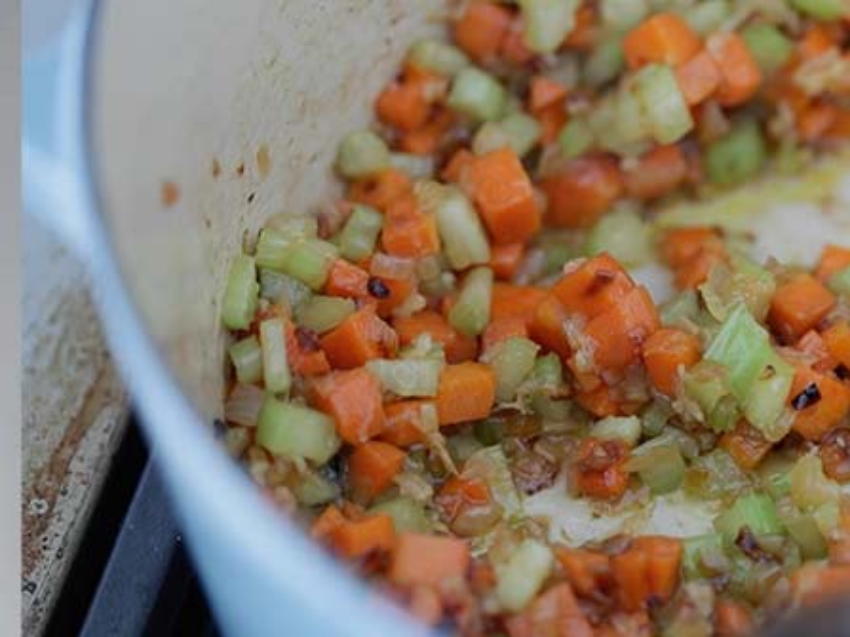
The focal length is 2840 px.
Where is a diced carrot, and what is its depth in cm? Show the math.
Location: (502, 196)
Endpoints: (483, 154), (523, 240)
Size in the image = sqrt((523 - 483)^2 + (240 - 154)^2) = 95 px
Real size ≈ 1.4 cm
Depth = focal length * real size / size in the image = 2840 * 1.4 / 95 = 41.9 cm
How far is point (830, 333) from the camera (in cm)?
39.6
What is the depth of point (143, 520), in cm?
38.7
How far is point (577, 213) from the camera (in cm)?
42.2
